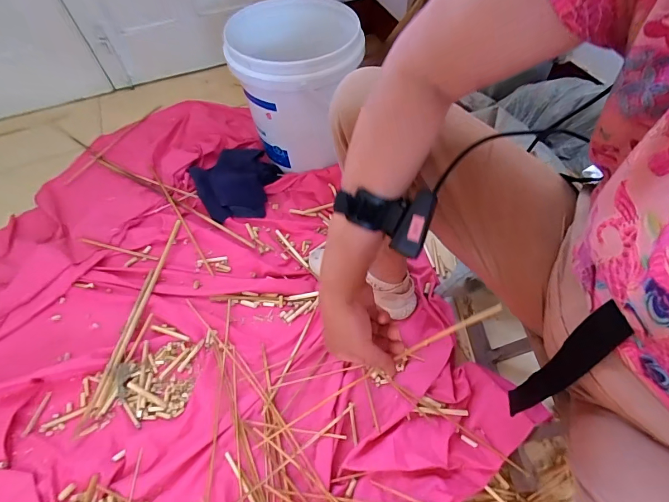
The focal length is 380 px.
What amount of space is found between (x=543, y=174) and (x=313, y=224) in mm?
533

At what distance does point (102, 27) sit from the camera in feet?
3.490

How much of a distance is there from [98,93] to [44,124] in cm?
17.8

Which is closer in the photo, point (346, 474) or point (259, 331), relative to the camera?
point (346, 474)

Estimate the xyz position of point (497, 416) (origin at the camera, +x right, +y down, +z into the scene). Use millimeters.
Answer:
(272, 273, 616)

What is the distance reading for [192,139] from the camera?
1025mm

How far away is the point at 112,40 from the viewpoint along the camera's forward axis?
1080 millimetres

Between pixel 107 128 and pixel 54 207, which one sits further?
pixel 107 128

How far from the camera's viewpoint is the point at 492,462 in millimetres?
592

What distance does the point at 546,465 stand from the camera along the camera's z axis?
60.5 centimetres

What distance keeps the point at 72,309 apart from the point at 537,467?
91.7cm

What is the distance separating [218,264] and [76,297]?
0.944 ft

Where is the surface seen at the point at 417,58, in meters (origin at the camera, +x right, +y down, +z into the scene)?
(0.071, -0.163, 0.307)

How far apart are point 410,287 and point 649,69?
545 millimetres

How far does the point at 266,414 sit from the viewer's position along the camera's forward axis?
0.657m

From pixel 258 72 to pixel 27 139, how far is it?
774mm

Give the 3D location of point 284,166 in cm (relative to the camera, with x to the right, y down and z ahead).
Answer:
(-12.4, -21.5, 94.9)

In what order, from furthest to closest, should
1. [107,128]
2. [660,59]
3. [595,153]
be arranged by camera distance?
[107,128] → [595,153] → [660,59]

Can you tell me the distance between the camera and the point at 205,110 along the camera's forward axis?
3.499ft

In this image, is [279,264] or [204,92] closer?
[279,264]

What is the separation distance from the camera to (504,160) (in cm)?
42.3

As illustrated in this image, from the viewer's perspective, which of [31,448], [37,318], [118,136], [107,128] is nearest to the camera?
[31,448]

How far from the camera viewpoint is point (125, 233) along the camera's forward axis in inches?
35.43
